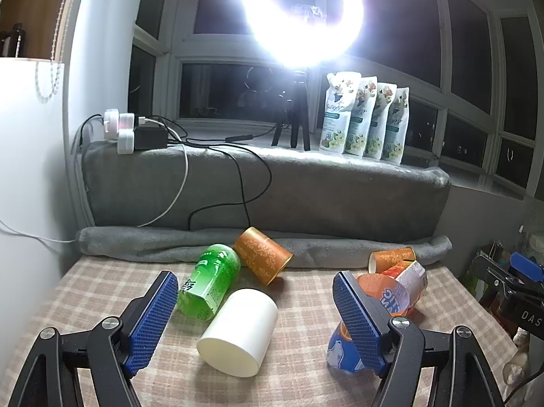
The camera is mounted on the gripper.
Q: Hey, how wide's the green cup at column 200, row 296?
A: About 56 mm
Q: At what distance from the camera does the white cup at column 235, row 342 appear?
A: About 213 mm
